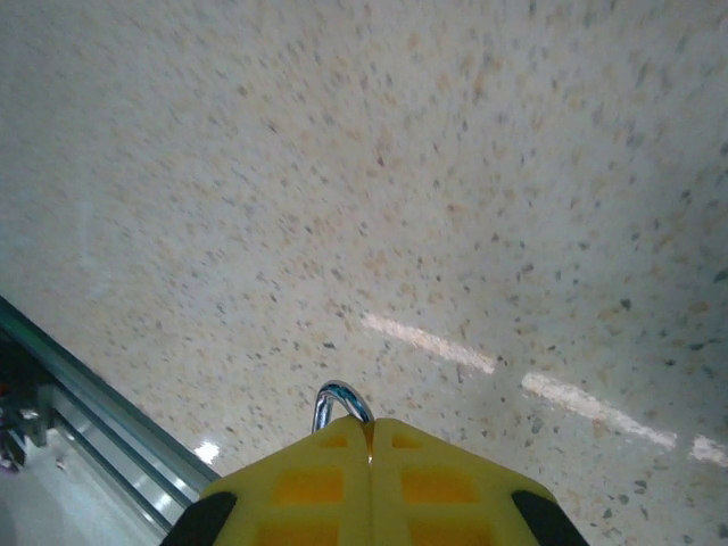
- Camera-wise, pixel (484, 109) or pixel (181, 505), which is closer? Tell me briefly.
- The nearer one is pixel (484, 109).
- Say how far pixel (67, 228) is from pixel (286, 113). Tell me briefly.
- About 22.1 cm apart.
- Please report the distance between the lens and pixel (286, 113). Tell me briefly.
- It's roughly 17.1 cm from the lens.
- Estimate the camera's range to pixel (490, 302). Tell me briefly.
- Roughly 13.3 cm.
